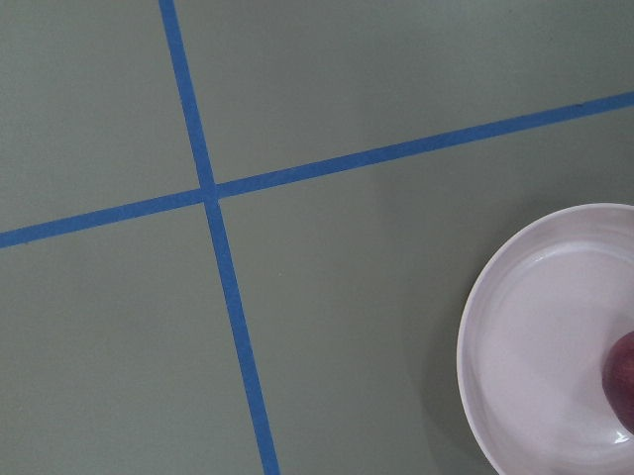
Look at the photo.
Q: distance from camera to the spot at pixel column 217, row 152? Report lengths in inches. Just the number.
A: 12.5
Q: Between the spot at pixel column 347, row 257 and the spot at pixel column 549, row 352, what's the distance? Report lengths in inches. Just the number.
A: 5.9
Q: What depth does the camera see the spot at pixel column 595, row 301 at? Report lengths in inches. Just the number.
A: 12.4
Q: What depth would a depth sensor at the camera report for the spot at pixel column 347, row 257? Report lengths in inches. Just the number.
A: 12.4
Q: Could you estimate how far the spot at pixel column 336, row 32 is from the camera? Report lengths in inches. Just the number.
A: 12.9
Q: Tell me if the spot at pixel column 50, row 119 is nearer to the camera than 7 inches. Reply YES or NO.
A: NO
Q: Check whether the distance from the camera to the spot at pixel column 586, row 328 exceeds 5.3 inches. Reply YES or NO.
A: YES
